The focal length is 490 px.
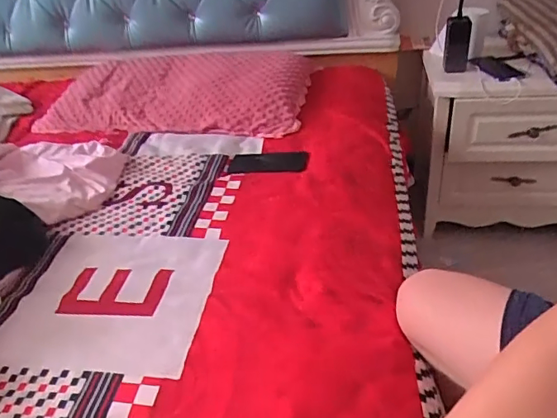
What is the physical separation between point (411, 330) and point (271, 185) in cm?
42.7

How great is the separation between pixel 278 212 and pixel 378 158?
276 mm

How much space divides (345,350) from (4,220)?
65.2cm

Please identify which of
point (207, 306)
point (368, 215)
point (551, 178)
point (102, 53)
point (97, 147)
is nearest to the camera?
point (207, 306)

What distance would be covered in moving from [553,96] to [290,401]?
984 millimetres

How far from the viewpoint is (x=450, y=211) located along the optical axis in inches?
56.28

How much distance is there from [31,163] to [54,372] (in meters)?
0.577

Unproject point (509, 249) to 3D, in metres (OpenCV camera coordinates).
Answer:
(0.658, 0.116, 1.401)

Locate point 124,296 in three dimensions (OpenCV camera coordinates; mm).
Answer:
(-236, 135, 753)

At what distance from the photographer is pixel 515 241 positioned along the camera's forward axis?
1404mm

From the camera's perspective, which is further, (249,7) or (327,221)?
(249,7)

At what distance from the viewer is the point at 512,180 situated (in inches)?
53.20

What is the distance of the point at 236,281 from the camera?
750mm

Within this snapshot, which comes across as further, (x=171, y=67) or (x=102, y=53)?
(x=102, y=53)

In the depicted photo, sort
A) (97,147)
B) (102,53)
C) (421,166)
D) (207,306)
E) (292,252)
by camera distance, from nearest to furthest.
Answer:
(207,306)
(292,252)
(97,147)
(102,53)
(421,166)

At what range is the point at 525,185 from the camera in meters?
1.350

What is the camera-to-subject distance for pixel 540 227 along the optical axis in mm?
1398

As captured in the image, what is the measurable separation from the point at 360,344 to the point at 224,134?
662 millimetres

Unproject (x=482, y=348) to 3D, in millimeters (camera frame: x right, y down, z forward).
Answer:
(242, 165, 585)

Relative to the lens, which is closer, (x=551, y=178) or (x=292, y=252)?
(x=292, y=252)

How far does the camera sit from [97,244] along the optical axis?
885 millimetres

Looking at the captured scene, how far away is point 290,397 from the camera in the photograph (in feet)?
1.889

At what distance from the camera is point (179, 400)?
1.901ft
